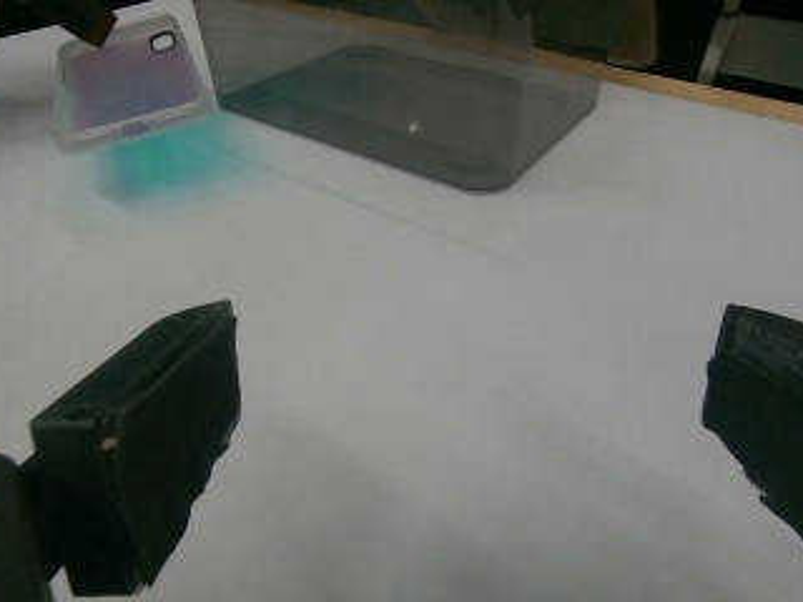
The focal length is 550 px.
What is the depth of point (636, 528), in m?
0.155
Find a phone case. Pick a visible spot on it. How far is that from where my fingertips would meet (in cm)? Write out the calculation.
Where the fingertips would meet: at (458, 332), depth ~ 11.2 cm
Phone case: at (129, 91), depth ~ 28.3 cm
Forward = object depth - fingertip depth = 28.3 - 11.2 = 17.1 cm
Right of the fingertips ~ -15.8 cm
Down from the fingertips ~ -11.6 cm
Straight-line distance = sqrt(forward**2 + right**2 + down**2) = sqrt(17.1**2 + (-15.8)**2 + (-11.6)**2) = 26.0 cm
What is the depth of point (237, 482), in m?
0.166
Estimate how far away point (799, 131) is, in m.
0.352
